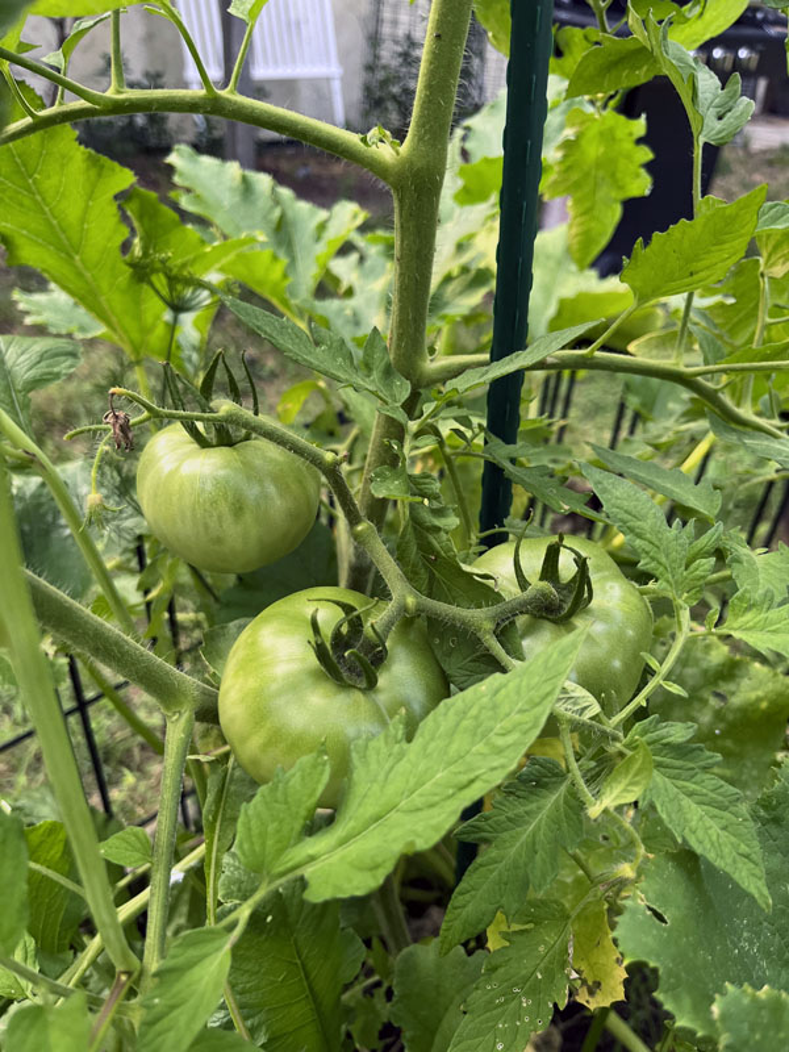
**Question:** How wide is the green foliage @ x=602, y=188 where the fingers would close on it? Use centimeters. Reply in plain English.
**Answer:** Probably around 5.3 cm.

**Question:** In this image, is the green tomato @ x=307, y=693 narrower than 10 cm? Yes or no?
**Answer:** Yes

**Question:** The black metal rod @ x=88, y=733: how wide? Use centimeters. Reply in plain English.
**Answer:** Looks like 0.4 cm.

**Question:** How far away from the viewer does the green tomato @ x=307, y=693 sit? Use centimeters. Reply in plain English.
**Answer:** 38.4 cm from the camera.

